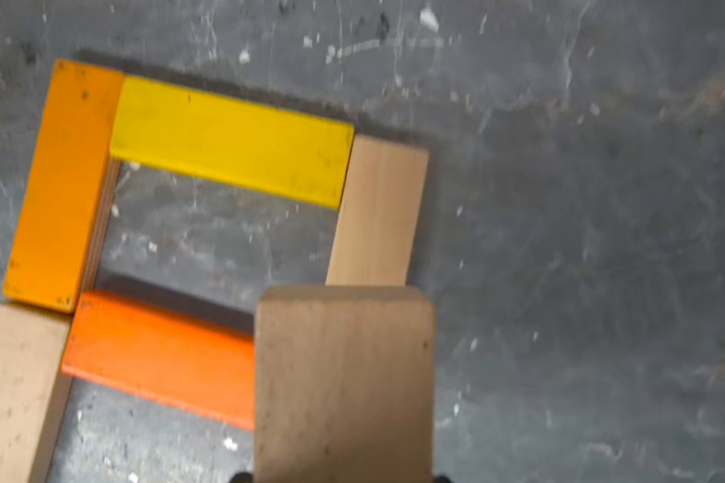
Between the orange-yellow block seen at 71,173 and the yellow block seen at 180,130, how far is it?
4.4 cm.
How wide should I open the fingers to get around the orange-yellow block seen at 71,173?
3.1 cm.
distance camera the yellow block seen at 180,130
19.1 cm.
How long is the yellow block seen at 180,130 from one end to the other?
8.9 cm.
